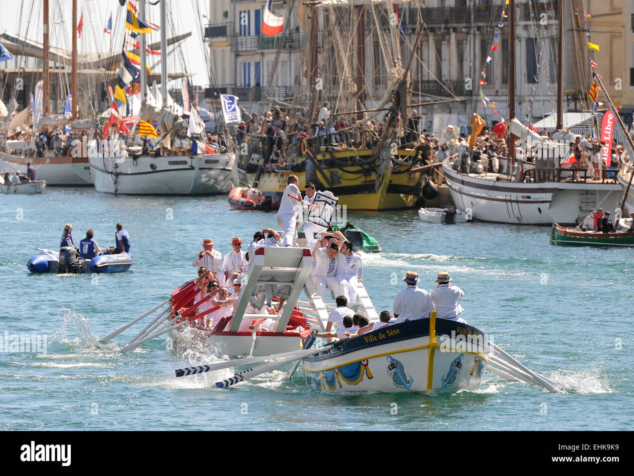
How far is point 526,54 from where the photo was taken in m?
67.9

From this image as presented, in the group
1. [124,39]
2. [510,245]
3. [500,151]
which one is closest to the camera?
[510,245]

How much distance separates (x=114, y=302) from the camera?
100ft

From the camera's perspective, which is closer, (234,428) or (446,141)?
(234,428)

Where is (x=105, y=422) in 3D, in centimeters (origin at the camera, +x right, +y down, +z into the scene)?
(-338, 295, 1785)

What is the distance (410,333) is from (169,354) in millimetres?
8000

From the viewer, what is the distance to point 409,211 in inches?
2207

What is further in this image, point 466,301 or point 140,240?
point 140,240

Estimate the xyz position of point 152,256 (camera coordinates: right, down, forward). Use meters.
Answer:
(-6.01, 0.67, 40.73)

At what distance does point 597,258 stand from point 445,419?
21.0 m

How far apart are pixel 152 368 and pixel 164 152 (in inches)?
1796

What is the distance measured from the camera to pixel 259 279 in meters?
20.2

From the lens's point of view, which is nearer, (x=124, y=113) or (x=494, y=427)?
(x=494, y=427)

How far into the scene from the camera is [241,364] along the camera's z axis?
18566mm

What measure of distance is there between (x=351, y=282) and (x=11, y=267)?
769 inches

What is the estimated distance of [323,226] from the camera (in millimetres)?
23359

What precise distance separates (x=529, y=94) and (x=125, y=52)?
950 inches

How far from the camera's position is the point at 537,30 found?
66.5m

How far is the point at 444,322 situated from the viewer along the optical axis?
1692 centimetres

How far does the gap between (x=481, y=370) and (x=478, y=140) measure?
1565 inches

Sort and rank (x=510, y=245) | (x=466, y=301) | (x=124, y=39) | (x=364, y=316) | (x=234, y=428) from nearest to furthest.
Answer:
(x=234, y=428), (x=364, y=316), (x=466, y=301), (x=510, y=245), (x=124, y=39)

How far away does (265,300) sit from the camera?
2164 cm

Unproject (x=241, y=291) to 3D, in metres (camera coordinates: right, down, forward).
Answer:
(-1.37, 0.97, 20.27)
